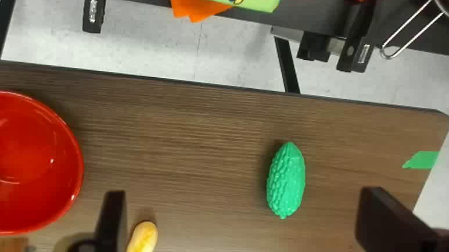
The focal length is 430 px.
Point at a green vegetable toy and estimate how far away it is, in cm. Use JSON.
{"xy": [286, 180], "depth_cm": 50.3}
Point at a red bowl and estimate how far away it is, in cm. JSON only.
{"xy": [43, 188], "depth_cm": 49.4}
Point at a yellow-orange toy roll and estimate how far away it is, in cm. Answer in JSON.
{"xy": [142, 240], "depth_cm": 52.2}
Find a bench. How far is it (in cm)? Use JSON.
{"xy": [191, 130], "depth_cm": 49.5}
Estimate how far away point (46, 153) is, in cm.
48.5
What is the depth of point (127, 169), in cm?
50.7
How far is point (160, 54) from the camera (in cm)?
116.9
